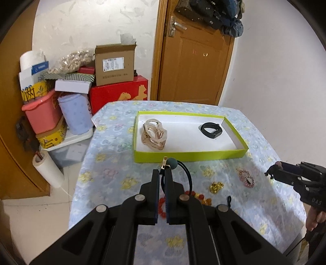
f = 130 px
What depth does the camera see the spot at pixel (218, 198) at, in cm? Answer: 19.9 cm
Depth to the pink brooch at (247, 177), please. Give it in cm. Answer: 23.5 cm
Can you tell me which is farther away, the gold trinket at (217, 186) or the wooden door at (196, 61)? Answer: The wooden door
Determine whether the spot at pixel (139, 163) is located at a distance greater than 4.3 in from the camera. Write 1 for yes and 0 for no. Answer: 1
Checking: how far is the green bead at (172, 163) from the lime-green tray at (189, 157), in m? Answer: 0.125 m
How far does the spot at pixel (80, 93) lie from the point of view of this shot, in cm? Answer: 54.2 cm
